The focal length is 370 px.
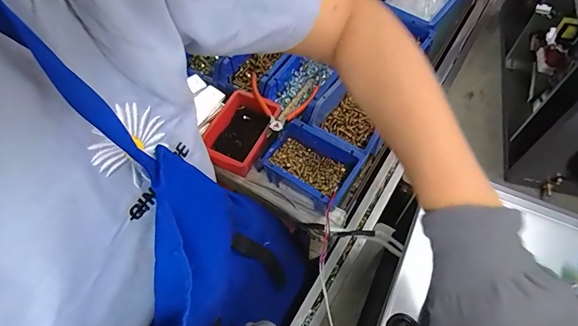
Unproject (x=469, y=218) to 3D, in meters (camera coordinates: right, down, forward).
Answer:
(0.117, 0.036, 0.241)

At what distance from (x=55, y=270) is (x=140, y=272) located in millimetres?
70

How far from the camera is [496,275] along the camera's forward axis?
0.219m

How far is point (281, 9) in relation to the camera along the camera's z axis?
269mm

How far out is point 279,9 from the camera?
10.56 inches

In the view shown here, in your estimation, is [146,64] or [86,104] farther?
[146,64]

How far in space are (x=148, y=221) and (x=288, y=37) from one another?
6.58 inches

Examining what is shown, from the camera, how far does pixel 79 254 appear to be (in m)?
0.196

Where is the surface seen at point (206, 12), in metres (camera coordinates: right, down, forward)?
(-0.054, -0.098, 0.244)

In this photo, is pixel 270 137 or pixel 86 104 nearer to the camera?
pixel 86 104

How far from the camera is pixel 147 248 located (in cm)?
25.1

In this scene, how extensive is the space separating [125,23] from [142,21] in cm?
1.0

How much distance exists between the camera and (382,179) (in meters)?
0.682

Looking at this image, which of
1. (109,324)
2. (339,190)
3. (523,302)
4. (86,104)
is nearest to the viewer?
(86,104)

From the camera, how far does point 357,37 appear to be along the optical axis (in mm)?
308

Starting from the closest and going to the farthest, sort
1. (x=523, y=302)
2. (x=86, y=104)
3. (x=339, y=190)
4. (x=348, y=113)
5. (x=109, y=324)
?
(x=86, y=104) → (x=523, y=302) → (x=109, y=324) → (x=339, y=190) → (x=348, y=113)

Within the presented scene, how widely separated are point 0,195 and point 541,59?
780 millimetres

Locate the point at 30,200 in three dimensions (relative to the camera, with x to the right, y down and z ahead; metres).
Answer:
(-0.118, 0.017, 0.171)

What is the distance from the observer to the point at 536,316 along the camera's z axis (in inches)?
8.03

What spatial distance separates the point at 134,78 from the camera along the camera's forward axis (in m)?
0.216

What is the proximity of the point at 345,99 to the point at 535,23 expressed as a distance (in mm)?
385

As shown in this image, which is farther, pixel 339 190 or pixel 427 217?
pixel 339 190

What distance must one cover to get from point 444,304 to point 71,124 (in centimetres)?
23.6
